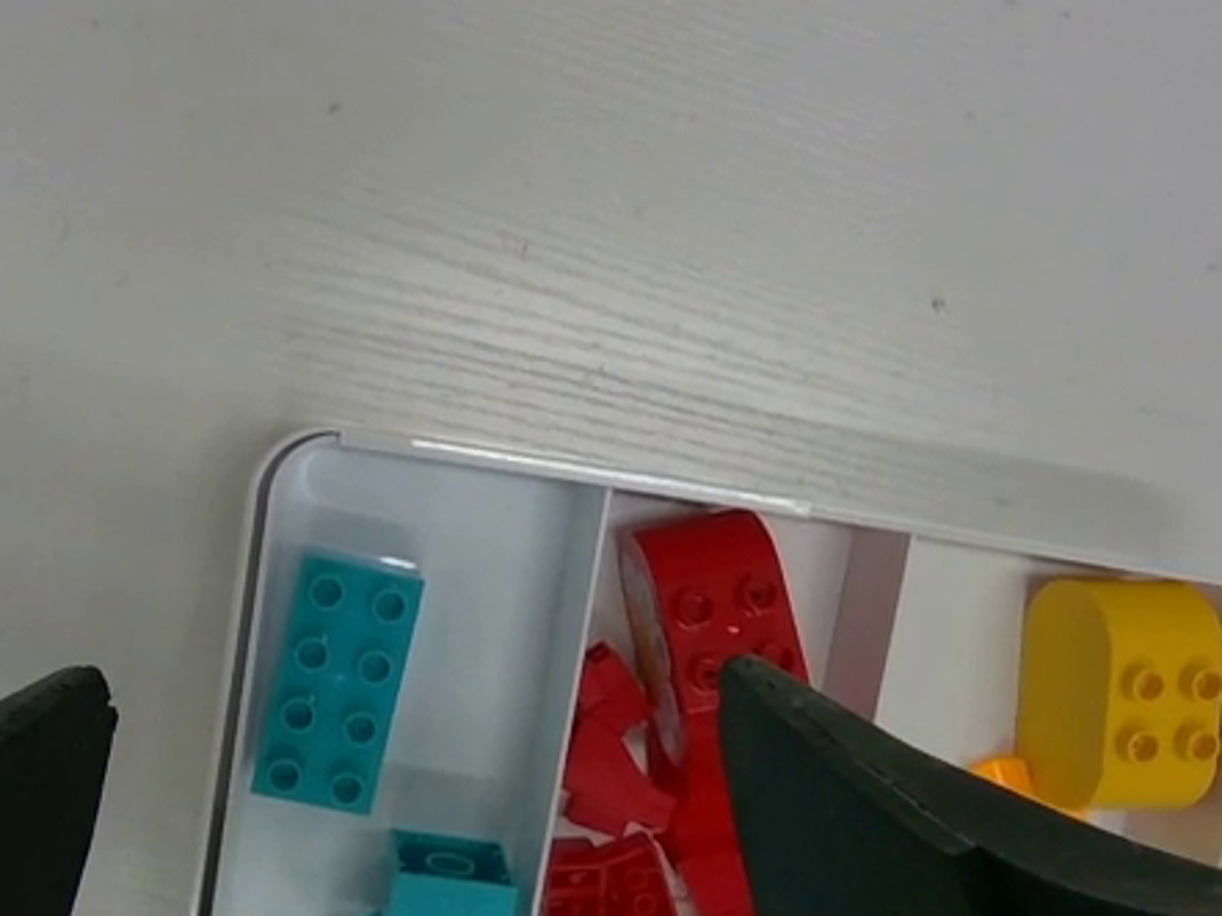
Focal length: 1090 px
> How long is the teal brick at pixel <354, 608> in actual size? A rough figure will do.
approximately 0.06 m
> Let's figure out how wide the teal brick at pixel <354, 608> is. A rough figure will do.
approximately 0.03 m
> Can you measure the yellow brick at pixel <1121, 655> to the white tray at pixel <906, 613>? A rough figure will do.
approximately 0.05 m
